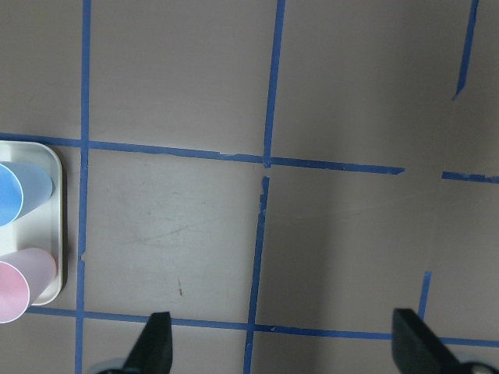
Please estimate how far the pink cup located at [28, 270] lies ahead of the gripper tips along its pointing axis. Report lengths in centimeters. roughly 26.0 cm
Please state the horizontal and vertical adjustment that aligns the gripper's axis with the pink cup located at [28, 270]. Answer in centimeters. 28.0 cm left, then 7.1 cm down
